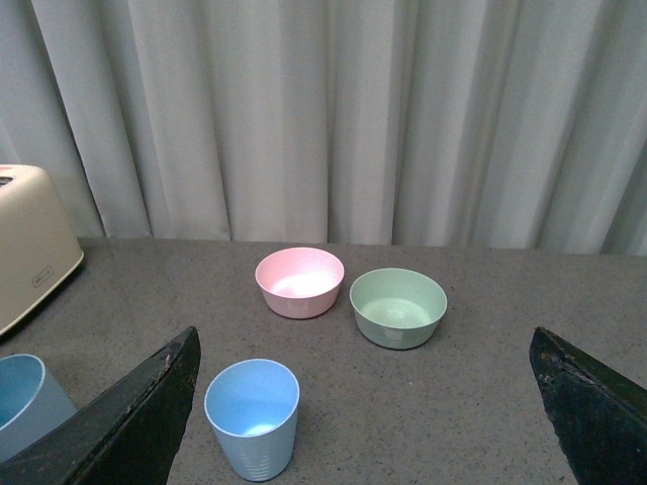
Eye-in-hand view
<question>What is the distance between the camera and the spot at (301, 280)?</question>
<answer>0.597 metres</answer>
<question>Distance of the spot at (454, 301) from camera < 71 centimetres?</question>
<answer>yes</answer>
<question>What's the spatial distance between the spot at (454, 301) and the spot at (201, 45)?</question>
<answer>0.499 metres</answer>
